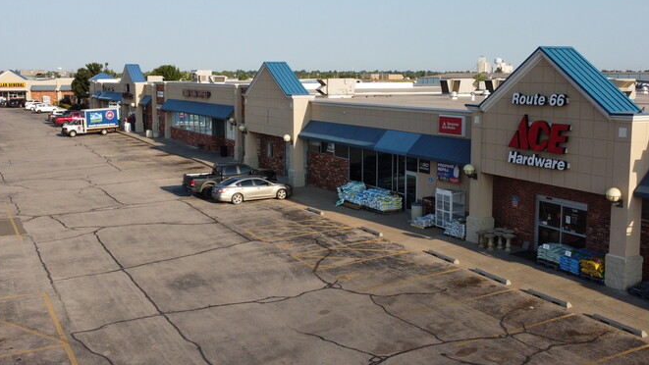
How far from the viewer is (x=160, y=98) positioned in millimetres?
63459

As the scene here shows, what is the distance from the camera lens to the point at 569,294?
1995 cm

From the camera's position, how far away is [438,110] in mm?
28509

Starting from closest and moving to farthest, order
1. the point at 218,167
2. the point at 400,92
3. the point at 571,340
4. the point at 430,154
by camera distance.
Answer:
the point at 571,340 < the point at 430,154 < the point at 218,167 < the point at 400,92

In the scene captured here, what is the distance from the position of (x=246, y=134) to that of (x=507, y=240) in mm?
23898

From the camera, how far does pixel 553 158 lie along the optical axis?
72.7ft

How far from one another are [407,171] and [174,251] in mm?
11966

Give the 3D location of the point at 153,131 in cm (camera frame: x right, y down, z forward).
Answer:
(-1717, -509, 6524)

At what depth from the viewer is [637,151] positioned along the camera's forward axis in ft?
64.8

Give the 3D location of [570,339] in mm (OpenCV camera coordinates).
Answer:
(6126, 3917, 16681)

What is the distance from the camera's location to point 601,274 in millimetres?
20908

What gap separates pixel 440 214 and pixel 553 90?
759 centimetres

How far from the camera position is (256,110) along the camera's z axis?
4255cm

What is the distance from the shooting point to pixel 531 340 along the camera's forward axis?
54.6 ft

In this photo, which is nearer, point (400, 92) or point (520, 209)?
point (520, 209)

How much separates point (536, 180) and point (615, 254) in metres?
3.79

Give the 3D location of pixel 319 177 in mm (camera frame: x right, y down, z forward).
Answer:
(-292, -317, 37581)

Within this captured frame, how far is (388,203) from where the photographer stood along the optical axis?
30.7 metres

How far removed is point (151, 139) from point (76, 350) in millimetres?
48914

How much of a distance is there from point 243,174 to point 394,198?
9296 millimetres

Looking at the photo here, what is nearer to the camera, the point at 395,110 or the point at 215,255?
the point at 215,255

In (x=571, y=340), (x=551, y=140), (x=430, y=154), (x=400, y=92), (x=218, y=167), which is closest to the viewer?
(x=571, y=340)

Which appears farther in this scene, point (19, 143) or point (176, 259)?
point (19, 143)
